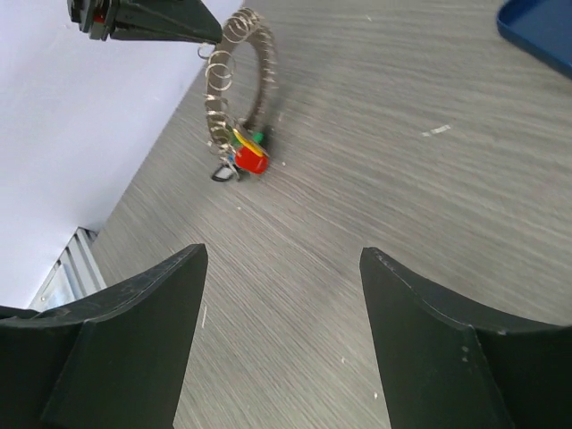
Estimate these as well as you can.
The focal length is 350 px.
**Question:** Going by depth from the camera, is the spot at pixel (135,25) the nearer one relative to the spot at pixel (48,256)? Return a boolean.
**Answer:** true

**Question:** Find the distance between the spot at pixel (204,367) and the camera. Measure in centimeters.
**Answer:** 35.2 centimetres

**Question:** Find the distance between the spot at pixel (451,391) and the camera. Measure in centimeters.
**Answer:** 6.9 centimetres

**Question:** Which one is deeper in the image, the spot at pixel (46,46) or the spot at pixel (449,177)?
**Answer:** the spot at pixel (46,46)

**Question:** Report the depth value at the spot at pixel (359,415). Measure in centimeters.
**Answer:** 25.1 centimetres

